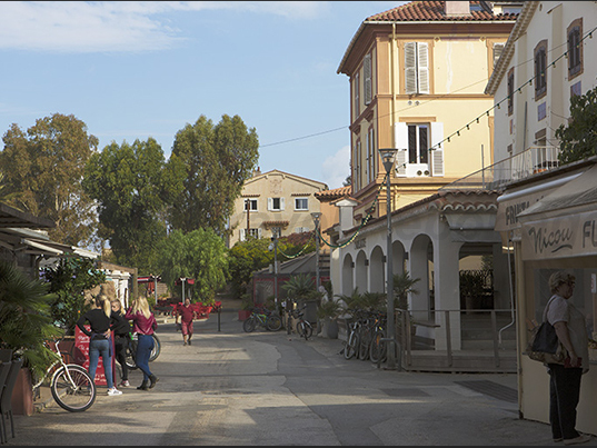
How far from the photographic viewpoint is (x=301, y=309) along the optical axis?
111 feet

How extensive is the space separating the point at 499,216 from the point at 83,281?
8939mm

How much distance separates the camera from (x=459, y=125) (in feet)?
117

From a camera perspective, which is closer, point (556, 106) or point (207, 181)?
point (556, 106)

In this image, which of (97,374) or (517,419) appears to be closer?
(517,419)

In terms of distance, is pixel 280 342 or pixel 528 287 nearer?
pixel 528 287

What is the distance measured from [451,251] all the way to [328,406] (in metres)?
8.54

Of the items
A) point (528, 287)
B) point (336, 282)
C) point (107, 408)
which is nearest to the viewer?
point (528, 287)

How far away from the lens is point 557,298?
26.2 ft

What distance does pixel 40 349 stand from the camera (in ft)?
36.2

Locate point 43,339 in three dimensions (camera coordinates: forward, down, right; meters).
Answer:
(11.16, 1.60, -3.51)

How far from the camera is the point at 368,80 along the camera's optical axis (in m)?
36.9

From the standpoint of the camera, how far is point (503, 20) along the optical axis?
35738 millimetres

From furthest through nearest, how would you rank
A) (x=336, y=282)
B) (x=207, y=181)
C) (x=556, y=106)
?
1. (x=207, y=181)
2. (x=336, y=282)
3. (x=556, y=106)

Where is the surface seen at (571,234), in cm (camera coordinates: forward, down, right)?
(759, 9, 257)

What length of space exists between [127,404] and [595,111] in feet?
28.3

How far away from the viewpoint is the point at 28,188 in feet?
182

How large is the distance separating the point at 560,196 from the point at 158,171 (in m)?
54.9

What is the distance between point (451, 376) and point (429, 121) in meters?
20.7

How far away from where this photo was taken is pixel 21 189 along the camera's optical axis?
55714mm

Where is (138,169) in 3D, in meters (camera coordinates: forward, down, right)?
(60.55, -4.08, -11.99)

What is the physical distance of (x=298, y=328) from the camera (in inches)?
1224

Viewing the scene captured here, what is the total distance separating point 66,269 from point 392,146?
20800 millimetres
